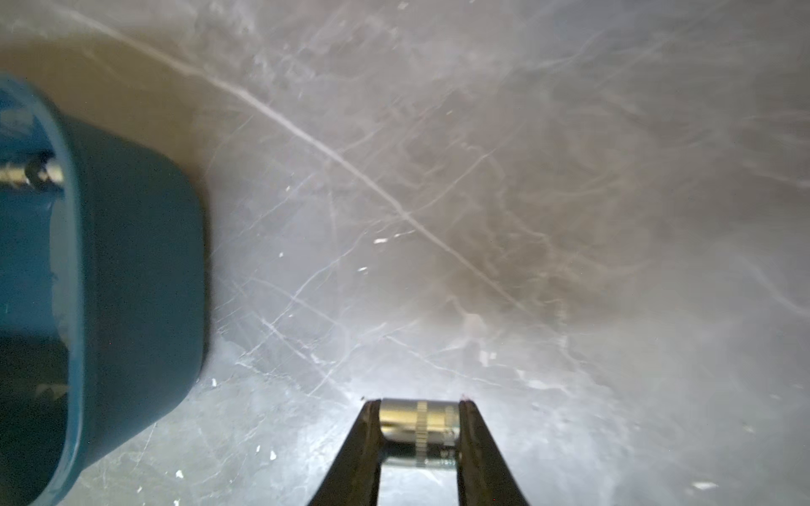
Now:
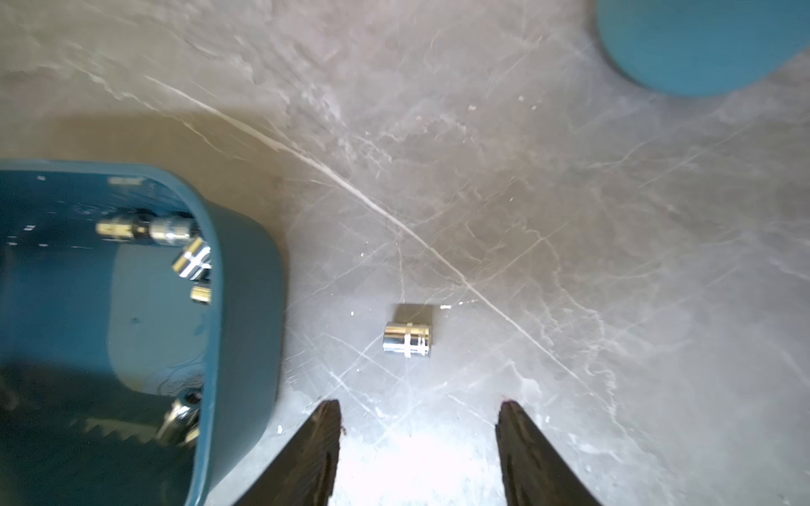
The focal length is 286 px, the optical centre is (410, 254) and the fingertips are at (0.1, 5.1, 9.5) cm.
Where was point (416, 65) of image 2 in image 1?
out of view
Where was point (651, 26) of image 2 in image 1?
out of view
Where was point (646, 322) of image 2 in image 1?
[600, 243]
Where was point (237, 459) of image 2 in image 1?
[158, 413]
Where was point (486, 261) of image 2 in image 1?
[423, 186]
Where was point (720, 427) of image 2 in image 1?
[679, 353]
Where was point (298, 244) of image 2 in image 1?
[218, 181]
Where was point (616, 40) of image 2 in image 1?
out of view
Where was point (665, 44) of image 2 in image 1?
out of view
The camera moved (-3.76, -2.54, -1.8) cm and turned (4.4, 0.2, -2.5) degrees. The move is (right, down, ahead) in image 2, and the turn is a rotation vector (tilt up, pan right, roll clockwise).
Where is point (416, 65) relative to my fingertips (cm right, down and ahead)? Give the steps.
Same point in image 1: out of view, so can't triangulate
Depth: about 18.3 cm
Right of the camera: about 0.4 cm
Down from the camera: about -11.3 cm
From the fingertips = (right, down, depth) - fingertips = (0.4, -11.3, 18.3) - (0.1, 5.1, 9.5) = (0.3, -16.4, 8.8) cm
Would closing now pinch that exact spot? no
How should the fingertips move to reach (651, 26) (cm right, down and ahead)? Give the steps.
Same point in image 1: out of view, so can't triangulate
Depth: about 13.6 cm
Right of the camera: about 11.5 cm
Down from the camera: about -10.2 cm
From the fingertips = (right, down, depth) - fingertips = (11.5, -10.2, 13.6) - (0.1, 5.1, 9.5) = (11.4, -15.3, 4.1) cm
Would closing now pinch that exact spot? no
